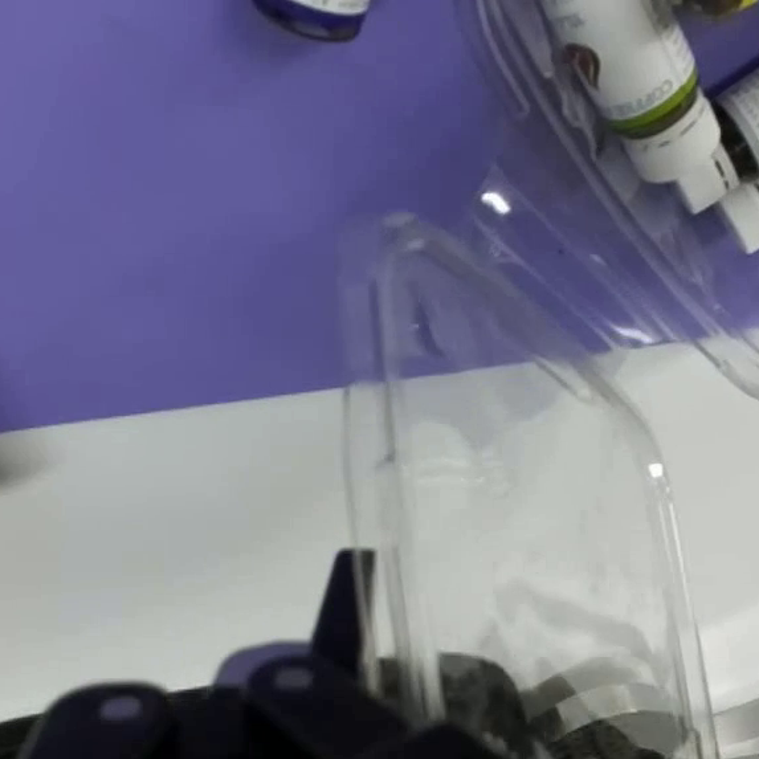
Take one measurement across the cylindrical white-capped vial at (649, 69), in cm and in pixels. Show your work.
True span ≈ 2.4 cm
Opposite edges: (591, 98), (691, 49)
Span in pixels = √((691 − 591)² + (98 − 49)²) = 111 px
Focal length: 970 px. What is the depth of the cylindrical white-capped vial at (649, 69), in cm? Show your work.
Depth = focal length × true span ÷ span in pixels = 970 × 2.4 ÷ 111 = 21.0 cm
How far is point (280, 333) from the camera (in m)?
0.280
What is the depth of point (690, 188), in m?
0.250
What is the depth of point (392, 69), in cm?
23.1
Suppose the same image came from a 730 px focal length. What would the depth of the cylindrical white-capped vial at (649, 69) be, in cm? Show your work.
Depth = focal length × true span ÷ span in pixels = 730 × 2.4 ÷ 111 = 15.8 cm
